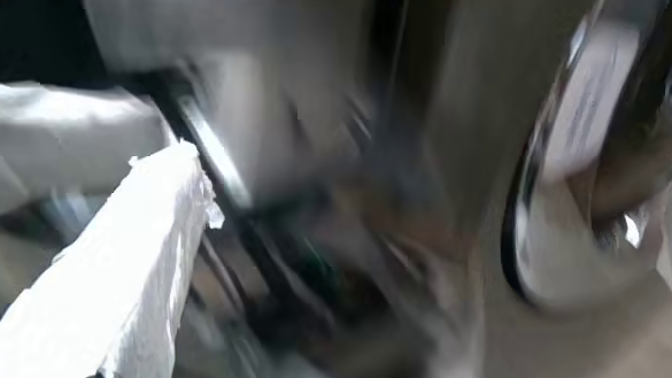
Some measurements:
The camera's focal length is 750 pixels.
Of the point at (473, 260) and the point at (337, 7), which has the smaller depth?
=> The point at (337, 7)
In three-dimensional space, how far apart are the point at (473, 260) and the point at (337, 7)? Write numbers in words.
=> Twenty-four centimetres
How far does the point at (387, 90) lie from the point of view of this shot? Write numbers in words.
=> Forty centimetres
